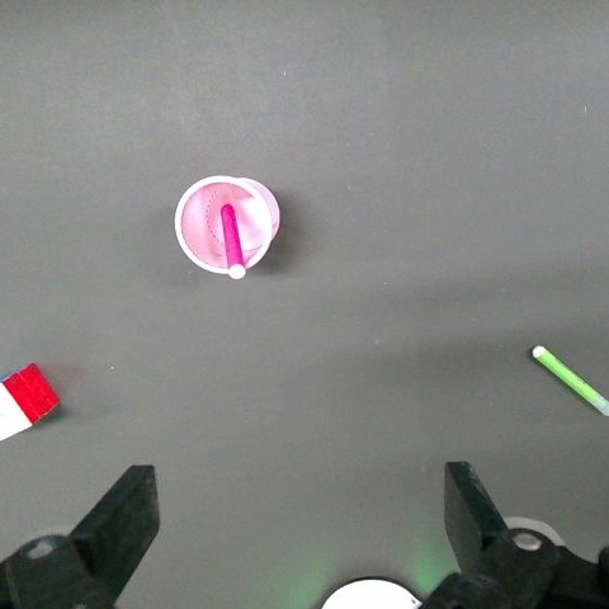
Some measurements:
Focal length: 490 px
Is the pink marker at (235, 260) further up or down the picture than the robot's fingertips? up
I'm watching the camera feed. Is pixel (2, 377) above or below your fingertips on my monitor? above
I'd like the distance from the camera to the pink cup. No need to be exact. ~50 cm
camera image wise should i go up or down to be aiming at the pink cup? up
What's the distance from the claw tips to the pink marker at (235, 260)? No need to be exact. ~32 cm
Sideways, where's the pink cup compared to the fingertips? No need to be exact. 13 cm left
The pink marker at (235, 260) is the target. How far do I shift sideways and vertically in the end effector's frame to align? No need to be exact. 8 cm left and 8 cm up
